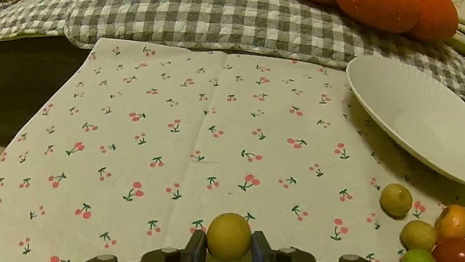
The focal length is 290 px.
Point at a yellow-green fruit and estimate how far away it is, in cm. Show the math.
Location: (229, 233)
Endpoints: (228, 213), (228, 261)
Span in pixels = 261 - 213 = 48 px
True span ≈ 2.4 cm
Depth = focal length · true span / span in pixels = 290 · 2.4 / 48 = 14.5 cm
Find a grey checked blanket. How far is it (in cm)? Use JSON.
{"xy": [216, 3], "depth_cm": 35.1}
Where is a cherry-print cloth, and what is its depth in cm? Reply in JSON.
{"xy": [155, 141], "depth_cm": 24.0}
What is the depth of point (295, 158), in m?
0.24
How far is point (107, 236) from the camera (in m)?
0.18
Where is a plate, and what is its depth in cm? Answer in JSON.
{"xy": [414, 107], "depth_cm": 29.6}
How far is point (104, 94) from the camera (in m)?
0.28
